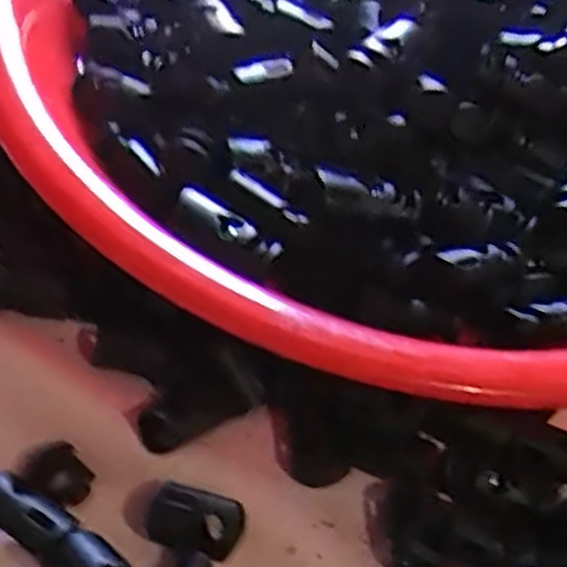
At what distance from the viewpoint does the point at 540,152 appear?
0.767 feet

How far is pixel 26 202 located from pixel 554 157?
14.9 cm

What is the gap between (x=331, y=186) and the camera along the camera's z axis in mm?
192

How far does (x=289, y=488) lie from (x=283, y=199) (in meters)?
0.070

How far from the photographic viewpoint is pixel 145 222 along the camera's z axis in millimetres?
184

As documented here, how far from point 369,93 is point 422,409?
0.274 feet

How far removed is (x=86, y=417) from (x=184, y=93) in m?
0.095

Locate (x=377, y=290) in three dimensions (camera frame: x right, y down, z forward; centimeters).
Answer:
(2.3, 0.3, 19.2)

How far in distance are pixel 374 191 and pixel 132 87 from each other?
0.246ft

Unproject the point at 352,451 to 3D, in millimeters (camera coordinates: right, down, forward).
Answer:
(16, 40, 179)

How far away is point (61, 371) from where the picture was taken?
187 mm

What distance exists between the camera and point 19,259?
8.20 inches

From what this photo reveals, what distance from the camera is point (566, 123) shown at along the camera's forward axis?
0.773 feet

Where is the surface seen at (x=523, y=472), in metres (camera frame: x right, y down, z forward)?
(0.058, 0.046, 0.182)

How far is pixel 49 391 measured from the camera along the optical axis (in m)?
0.182

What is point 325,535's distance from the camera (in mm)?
165

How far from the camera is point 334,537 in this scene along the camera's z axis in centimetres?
16.6
